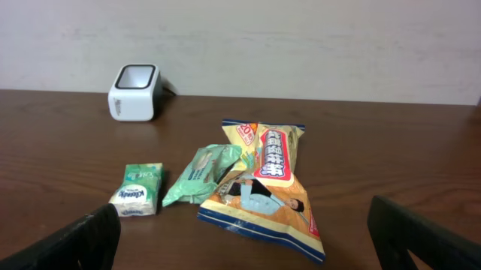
Question: fingertips to the snack bag at (192, 188) under 95mm? Reply YES or NO.
Answer: NO.

